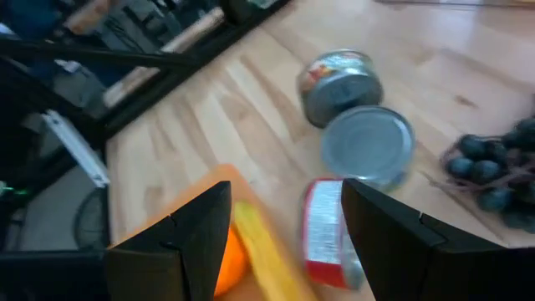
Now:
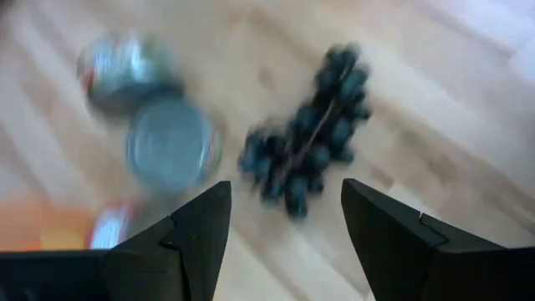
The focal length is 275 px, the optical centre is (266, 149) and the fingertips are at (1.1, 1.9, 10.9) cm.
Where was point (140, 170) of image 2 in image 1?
[333, 168]
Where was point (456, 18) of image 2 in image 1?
out of view
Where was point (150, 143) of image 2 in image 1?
[343, 146]
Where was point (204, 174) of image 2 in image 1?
[400, 177]
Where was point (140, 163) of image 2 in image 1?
[333, 162]
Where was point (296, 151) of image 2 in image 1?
[522, 163]
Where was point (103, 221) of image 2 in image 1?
[314, 189]
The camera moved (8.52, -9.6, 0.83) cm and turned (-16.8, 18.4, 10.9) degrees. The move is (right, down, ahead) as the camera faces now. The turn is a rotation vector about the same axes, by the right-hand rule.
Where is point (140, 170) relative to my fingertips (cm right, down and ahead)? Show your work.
In image 1: (333, 168)
Lens distortion: small
With the camera's turn undone = (333, 168) rotated by (16.8, -18.4, -10.9) degrees = (238, 82)
Shift in x = 238 − 140 = 98 px
Pixels from centre = 238 − 266 = -28 px
Depth = (focal length × move right − pixels from centre × move ahead) ÷ shift = (275 × 8.52 − (-28) × 0.83) ÷ 98 = (2343 − (-23.24)) ÷ 98 = 2366.24 ÷ 98 = 24.1 cm
Right of the camera = (x − centre x) × depth ÷ focal length = (140 − 266) × 24.1 ÷ 275 = -11.0 cm
Down from the camera = (y − centre y) × depth ÷ focal length = (170 − 149) × 24.1 ÷ 275 = 1.8 cm
Offset = (right, down, depth) − fingertips = (-11.0, 1.8, 24.1) − (1.1, 1.9, 10.9) = (-12.1, -0.1, 13.2) cm
Would the fingertips close on that exact spot? no
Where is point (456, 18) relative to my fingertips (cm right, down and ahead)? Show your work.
In image 1: out of view, so can't triangulate
Depth by eye ≈ 24.2 cm
Right of the camera ≈ 16.9 cm
Down from the camera ≈ -11.7 cm
Offset = (right, down, depth) − fingertips = (16.9, -11.7, 24.2) − (1.1, 1.9, 10.9) = (15.8, -13.6, 13.3) cm
Would the fingertips close on that exact spot? no
